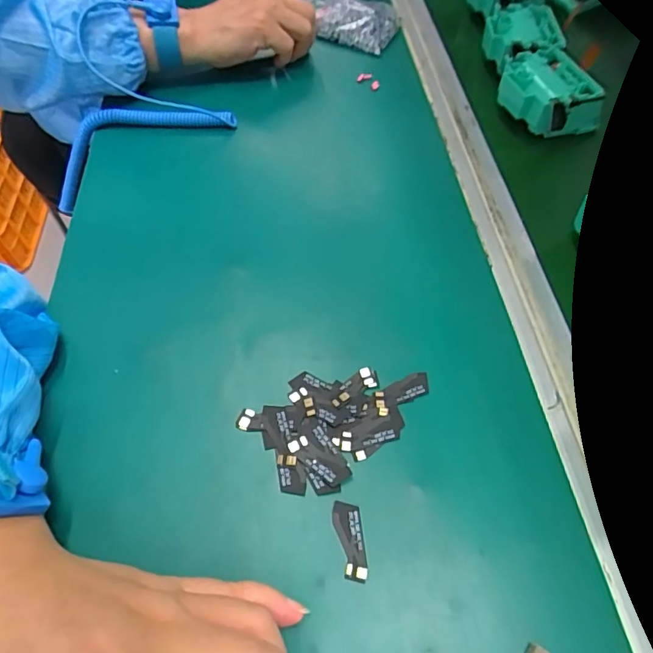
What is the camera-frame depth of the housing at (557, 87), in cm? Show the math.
Opposite edges: (496, 93), (605, 93)
Real span parallel to the image plane: about 9.8 cm
Span in pixels = 605 - 496 = 109 px
Focal length: about 470 px
Distance = focal length * real span / span in pixels = 470 * 9.8 / 109 = 42.3 cm
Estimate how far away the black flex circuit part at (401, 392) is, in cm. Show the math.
Opposite edges: (374, 405), (428, 379)
Real span parallel to the image plane: about 3.5 cm
Span in pixels = sqrt((428 - 374)^2 + (405 - 379)^2) = 60 px
Distance = focal length * real span / span in pixels = 470 * 3.5 / 60 = 27.4 cm
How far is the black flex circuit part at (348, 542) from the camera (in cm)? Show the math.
Opposite edges: (343, 502), (356, 582)
Real span parallel to the image plane: about 4.0 cm
Span in pixels = sqrt((356 - 343)^2 + (582 - 502)^2) = 81 px
Distance = focal length * real span / span in pixels = 470 * 4.0 / 81 = 23.2 cm
